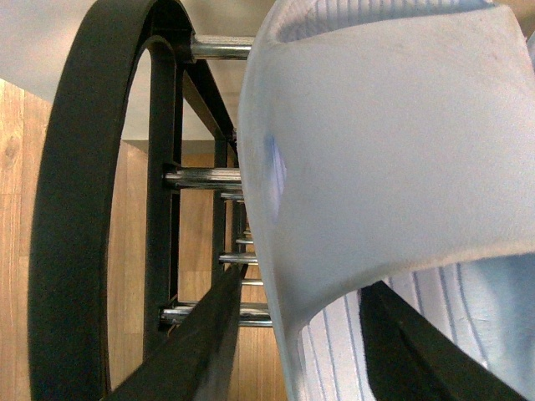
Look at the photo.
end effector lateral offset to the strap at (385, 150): right by 22 millimeters
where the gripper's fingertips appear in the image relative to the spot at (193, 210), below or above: below
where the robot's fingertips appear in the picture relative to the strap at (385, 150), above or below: below
